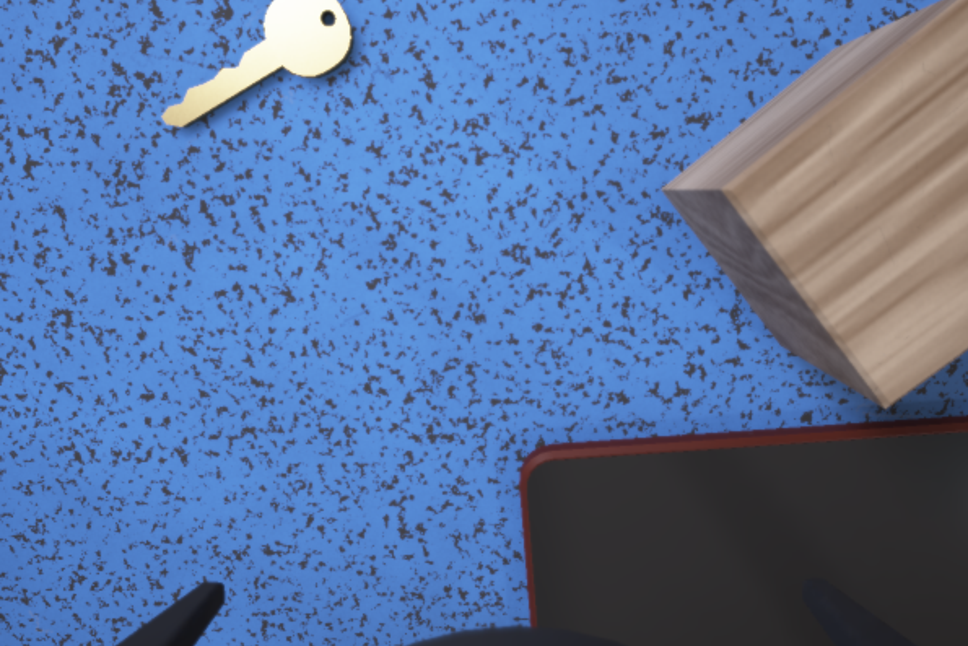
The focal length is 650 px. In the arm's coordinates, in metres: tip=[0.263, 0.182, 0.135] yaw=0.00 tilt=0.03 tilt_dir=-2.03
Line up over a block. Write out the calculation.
Block: pixel (884, 199)
Where the gripper would land: (517, 452)
Gap right in the picture: about 0.066 m
Gap up in the picture: about 0.071 m
Picture right, in the arm's axes = (cos(yaw), sin(yaw)) = (cos(0.00), sin(0.00)) = (1.000, 0.000)
Picture up, in the arm's axes = (-sin(yaw), cos(yaw)) = (0.000, 1.000)
Move = gap right * picture right + gap up * picture up = 0.066 * (1.000, 0.000) + 0.071 * (0.000, 1.000) = (0.066, 0.071) m
New position = tip + move = (0.263, 0.182) + (0.066, 0.071) = (0.329, 0.253) m
Distance to move = sqrt(0.066^2 + 0.071^2) = 0.097 m
Lined up before the move (within 0.02 m)? 0.097 >= 0.02, so no
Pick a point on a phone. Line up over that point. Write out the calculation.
Phone: pixel (778, 519)
Where the gripper would land: (517, 452)
Gap right in the picture: about 0.071 m
Gap up in the picture: about -0.016 m
Picture right, in the arm's axes = (cos(yaw), sin(yaw)) = (cos(0.00), sin(0.00)) = (1.000, 0.000)
Picture up, in the arm's axes = (-sin(yaw), cos(yaw)) = (0.000, 1.000)
Move = gap right * picture right + gap up * picture up = 0.071 * (1.000, 0.000) + (-0.016) * (0.000, 1.000) = (0.071, -0.016) m
New position = tip + move = (0.263, 0.182) + (0.071, -0.016) = (0.334, 0.166) m
Distance to move = sqrt(0.071^2 + (-0.016)^2) = 0.073 m
Lined up before the move (within 0.02 m)? 0.073 >= 0.02, so no
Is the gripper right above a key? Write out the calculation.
Key: pixel (282, 49)
Where the gripper would land: (517, 452)
Gap right in the picture: about -0.057 m
Gap up in the picture: about 0.107 m
Picture right, in the arm's axes = (cos(yaw), sin(yaw)) = (cos(0.00), sin(0.00)) = (1.000, 0.000)
Picture up, in the arm's axes = (-sin(yaw), cos(yaw)) = (0.000, 1.000)
Move = gap right * picture right + gap up * picture up = -0.057 * (1.000, 0.000) + 0.107 * (0.000, 1.000) = (-0.057, 0.107) m
New position = tip + move = (0.263, 0.182) + (-0.057, 0.107) = (0.206, 0.289) m
Distance to move = sqrt((-0.057)^2 + 0.107^2) = 0.121 m
Lined up (within 0.02 m)? 0.121 >= 0.02, so no
